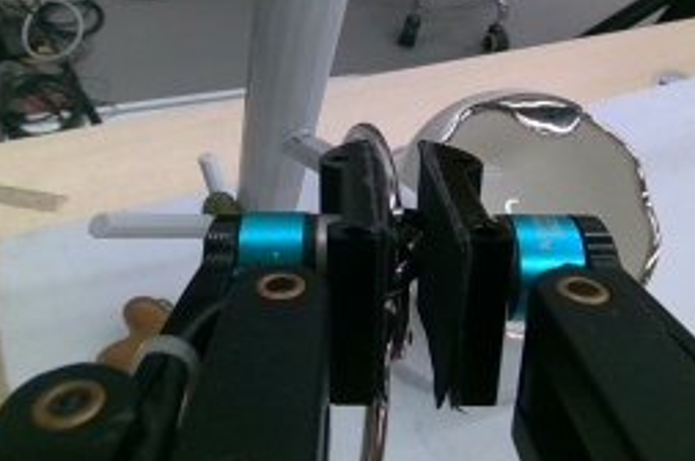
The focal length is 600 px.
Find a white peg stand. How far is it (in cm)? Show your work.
Location: (303, 28)
Endpoints: (253, 28), (337, 44)
Size in pixels = √((337 − 253)² + (44 − 28)²) = 86 px
Physical size ≈ 1.9 cm
Depth = focal length × physical size ÷ size in pixels = 600 × 1.9 ÷ 86 = 13.3 cm
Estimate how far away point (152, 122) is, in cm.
41.1
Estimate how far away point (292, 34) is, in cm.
12.9
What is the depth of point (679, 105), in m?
0.497
